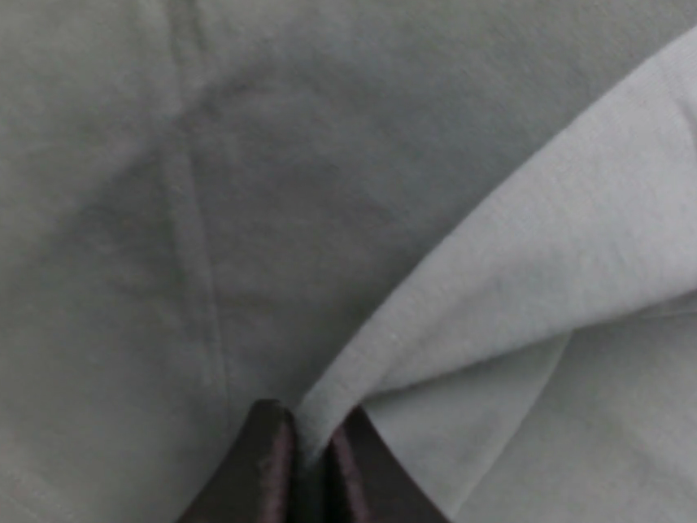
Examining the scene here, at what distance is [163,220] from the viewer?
182 millimetres

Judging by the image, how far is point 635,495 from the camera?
0.726ft

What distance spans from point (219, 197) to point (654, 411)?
0.447 ft

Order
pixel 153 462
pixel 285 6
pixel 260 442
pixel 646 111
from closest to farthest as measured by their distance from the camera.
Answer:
pixel 260 442, pixel 646 111, pixel 285 6, pixel 153 462

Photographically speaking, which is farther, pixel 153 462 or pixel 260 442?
pixel 153 462

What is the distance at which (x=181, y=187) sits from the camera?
181 mm

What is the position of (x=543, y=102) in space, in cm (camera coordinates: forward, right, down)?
(18.8, 4.8, -4.0)

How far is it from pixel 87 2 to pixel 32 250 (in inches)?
2.41

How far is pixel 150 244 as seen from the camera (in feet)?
0.601

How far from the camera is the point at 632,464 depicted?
21.9cm

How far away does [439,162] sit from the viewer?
0.618ft

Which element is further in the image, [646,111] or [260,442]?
[646,111]

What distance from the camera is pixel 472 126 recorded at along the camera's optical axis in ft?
0.615

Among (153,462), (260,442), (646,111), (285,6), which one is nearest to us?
(260,442)

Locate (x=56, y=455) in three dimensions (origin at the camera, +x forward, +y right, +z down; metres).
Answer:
(0.193, -0.079, 0.053)

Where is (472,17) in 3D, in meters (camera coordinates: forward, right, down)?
(0.181, 0.030, -0.059)

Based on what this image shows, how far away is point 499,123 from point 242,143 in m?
0.064

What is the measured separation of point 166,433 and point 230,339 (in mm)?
32

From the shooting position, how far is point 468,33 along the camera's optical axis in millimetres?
182

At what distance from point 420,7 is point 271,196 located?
0.058 metres

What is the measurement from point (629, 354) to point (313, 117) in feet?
0.359

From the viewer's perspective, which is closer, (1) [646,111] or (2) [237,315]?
(1) [646,111]

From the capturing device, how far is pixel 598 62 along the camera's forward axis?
0.188m
